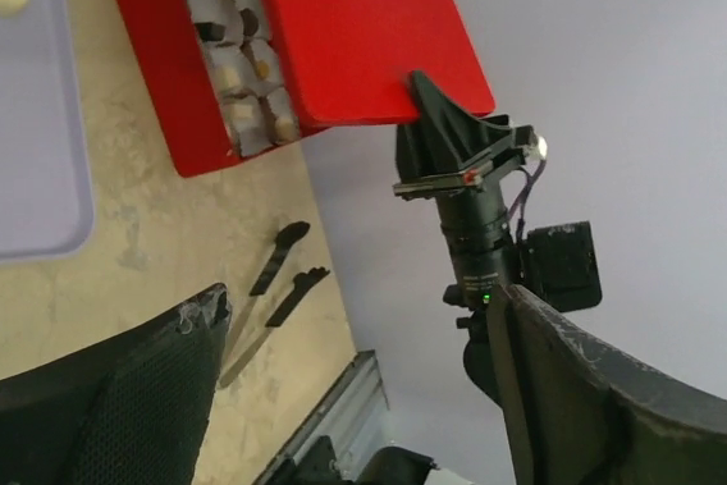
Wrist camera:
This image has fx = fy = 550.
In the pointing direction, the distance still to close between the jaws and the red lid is 29.1 cm.
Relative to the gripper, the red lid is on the left.
